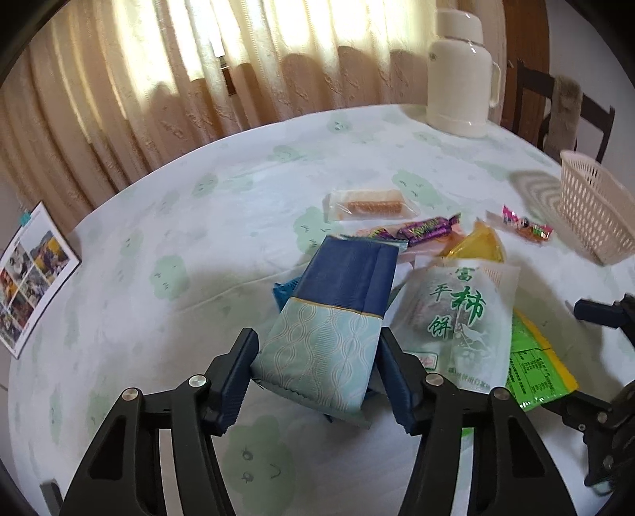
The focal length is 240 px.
(1) distance from camera to the spot at pixel column 420, row 239?
a. 0.169 meters b. 0.101 meters
Solution: a.
(2) Can you see whether the spot at pixel column 234, row 81 or the spot at pixel column 455, row 282 is farther from the camera?
a. the spot at pixel column 455, row 282 b. the spot at pixel column 234, row 81
Solution: b.
(3) Estimate the distance between the camera and the spot at pixel column 203, row 226.
a. 0.249 meters b. 0.390 meters
Solution: a.
(4) How far does the spot at pixel column 306, row 66 lie from the point of view of this shot?
a. 1.330 meters b. 0.635 meters
Solution: b.
(5) What's the camera depth reading for the spot at pixel column 258, row 436?
a. 0.117 meters b. 0.413 meters c. 0.178 meters d. 0.271 meters
Solution: a.
(6) From where this photo was taken, how far away is the spot at pixel column 222, row 202?
a. 0.079 meters b. 0.273 meters c. 0.147 meters
Solution: b.
(7) How long would a straight line from the spot at pixel column 222, row 202 to the spot at pixel column 234, row 81 be?
a. 0.636 meters b. 1.039 meters
Solution: a.
